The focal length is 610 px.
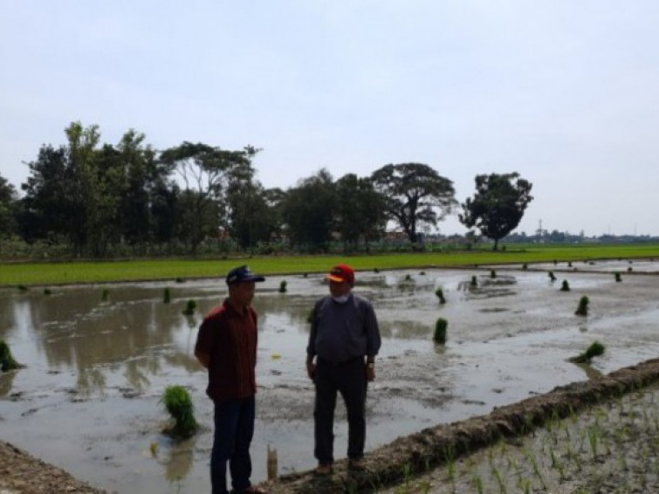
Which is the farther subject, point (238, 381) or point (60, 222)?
point (60, 222)

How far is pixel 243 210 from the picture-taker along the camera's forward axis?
65.3 m

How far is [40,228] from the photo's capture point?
5002 cm

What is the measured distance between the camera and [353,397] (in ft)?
15.9

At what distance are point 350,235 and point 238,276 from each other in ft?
213

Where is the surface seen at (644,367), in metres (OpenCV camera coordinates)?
(4.33, 1.65, 8.44)

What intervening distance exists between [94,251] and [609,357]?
47.3m

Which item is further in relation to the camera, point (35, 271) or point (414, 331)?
point (35, 271)

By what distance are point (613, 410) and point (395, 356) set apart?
165 inches

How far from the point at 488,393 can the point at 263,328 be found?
703 centimetres

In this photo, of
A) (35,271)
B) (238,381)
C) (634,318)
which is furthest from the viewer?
(35,271)

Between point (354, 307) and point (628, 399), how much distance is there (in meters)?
4.24

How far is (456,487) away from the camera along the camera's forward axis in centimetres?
464

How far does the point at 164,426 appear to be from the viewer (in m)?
6.34

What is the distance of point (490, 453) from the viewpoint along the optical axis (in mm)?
5410

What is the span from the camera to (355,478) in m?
4.61

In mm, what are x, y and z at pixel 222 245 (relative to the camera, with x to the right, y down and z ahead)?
(-11052, -133, 62135)

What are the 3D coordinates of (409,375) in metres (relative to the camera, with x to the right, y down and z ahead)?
(1.17, 1.88, 8.87)

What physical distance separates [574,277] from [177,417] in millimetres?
30108

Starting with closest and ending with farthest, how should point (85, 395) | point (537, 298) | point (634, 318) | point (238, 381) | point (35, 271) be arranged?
point (238, 381), point (85, 395), point (634, 318), point (537, 298), point (35, 271)

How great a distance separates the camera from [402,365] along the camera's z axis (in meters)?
9.63

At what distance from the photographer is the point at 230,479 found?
4.85 meters

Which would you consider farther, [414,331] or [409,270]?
[409,270]
